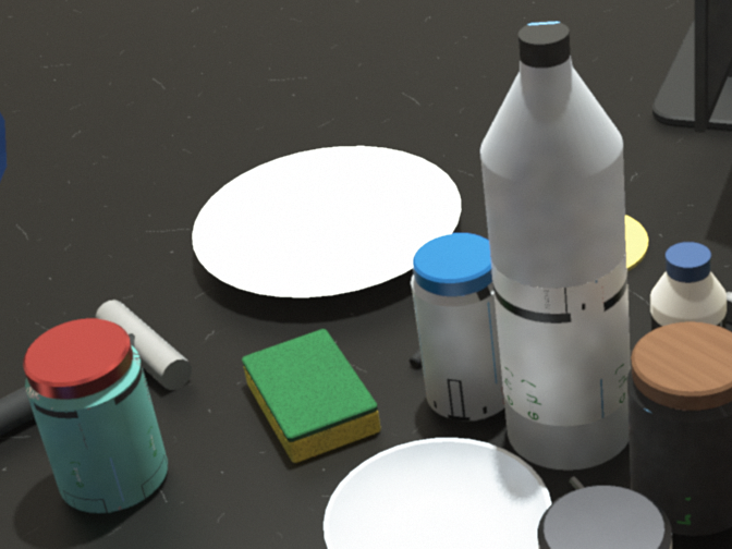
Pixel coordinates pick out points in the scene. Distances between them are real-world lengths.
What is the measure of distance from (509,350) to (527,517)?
111 millimetres

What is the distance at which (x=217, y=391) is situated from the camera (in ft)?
3.771

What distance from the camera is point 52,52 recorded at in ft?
5.541

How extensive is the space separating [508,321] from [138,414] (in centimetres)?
26.0

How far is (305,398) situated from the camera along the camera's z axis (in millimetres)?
1088

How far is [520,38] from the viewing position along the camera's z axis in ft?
2.905

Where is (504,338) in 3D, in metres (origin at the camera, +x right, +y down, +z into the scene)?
(0.092, 0.042, 0.996)

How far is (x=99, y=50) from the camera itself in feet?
5.503

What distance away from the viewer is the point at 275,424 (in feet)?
3.567

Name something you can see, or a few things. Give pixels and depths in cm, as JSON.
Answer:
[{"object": "bottle", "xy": [558, 259], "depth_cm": 92.9}, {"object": "plate", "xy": [325, 221], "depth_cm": 132.0}, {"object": "jar", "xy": [458, 327], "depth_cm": 102.8}]

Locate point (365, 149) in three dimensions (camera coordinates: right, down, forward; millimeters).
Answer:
(-1, -115, 1373)

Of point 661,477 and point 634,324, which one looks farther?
point 634,324

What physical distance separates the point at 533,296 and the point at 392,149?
0.489 metres

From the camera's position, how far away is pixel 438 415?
1094mm

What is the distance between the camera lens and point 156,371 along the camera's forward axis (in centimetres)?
115.0

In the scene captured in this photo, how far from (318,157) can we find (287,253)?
13.0 centimetres
